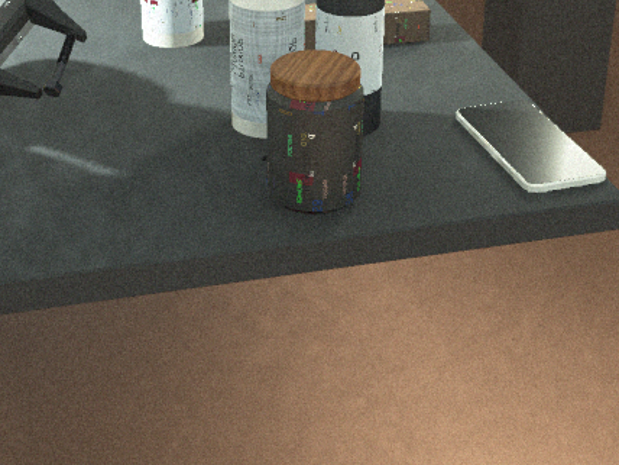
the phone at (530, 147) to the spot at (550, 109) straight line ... 1.7 metres
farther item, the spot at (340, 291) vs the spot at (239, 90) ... The spot at (340, 291)
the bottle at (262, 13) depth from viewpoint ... 1.1 metres
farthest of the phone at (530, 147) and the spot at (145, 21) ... The spot at (145, 21)
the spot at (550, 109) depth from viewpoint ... 2.8 metres
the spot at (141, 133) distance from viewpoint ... 1.2 metres
